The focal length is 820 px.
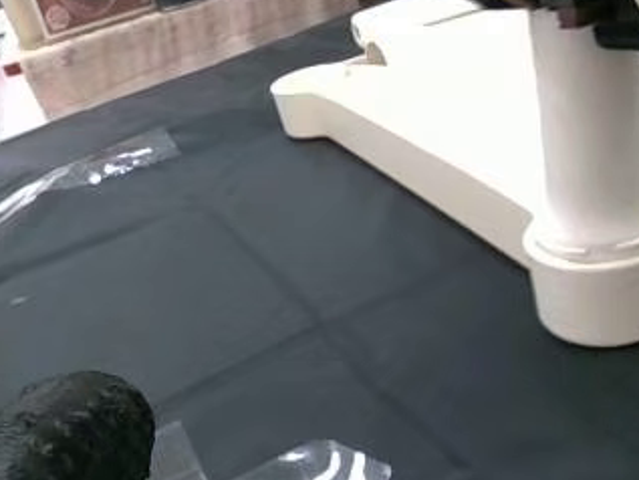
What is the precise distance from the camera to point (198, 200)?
1.743 ft

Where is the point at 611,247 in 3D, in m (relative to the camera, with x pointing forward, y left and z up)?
(0.279, -0.101, -0.002)

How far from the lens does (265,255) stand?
0.443 m

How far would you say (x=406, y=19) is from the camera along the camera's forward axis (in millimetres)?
570

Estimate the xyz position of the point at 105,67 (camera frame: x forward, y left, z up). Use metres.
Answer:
(1.223, 0.309, 0.249)

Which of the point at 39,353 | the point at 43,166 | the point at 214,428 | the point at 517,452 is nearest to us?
the point at 517,452

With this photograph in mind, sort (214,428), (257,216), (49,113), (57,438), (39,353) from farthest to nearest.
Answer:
(49,113) > (257,216) > (39,353) > (214,428) > (57,438)

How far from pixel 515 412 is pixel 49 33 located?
1.096 meters

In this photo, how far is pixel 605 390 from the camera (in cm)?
28.3

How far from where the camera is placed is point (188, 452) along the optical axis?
1.025ft

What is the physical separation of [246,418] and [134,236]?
0.216 meters

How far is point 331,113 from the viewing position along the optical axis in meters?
0.526

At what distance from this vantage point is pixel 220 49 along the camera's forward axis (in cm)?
126.0

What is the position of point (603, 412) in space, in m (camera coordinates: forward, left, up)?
(0.273, -0.098, -0.059)

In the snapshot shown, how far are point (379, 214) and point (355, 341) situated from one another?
0.118 metres

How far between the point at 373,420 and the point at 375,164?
0.218 meters

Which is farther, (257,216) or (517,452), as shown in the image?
(257,216)

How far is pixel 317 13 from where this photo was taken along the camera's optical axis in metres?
1.279

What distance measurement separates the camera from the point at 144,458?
3.85 inches

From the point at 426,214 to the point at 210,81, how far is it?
404 millimetres

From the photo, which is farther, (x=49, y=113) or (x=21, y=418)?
(x=49, y=113)

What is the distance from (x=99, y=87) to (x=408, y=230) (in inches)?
35.95

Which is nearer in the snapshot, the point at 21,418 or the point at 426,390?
the point at 21,418
